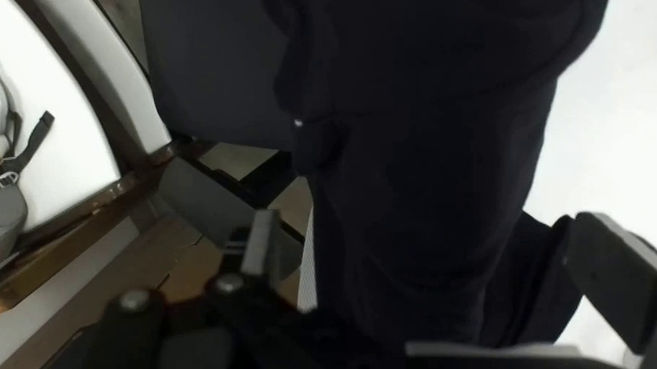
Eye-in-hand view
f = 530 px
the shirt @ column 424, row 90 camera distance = 15.3cm
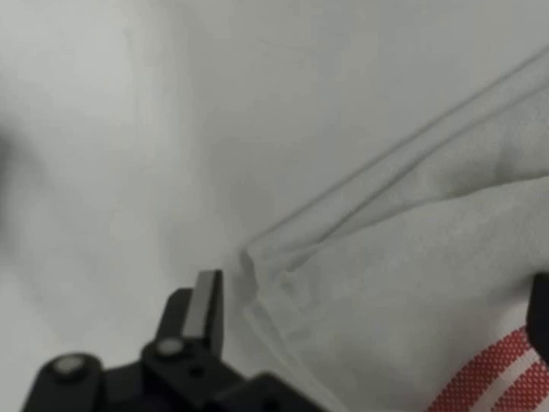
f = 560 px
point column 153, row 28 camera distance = 18.4cm
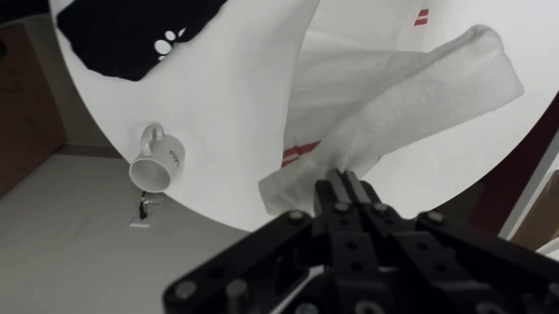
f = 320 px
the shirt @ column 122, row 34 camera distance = 53.9cm
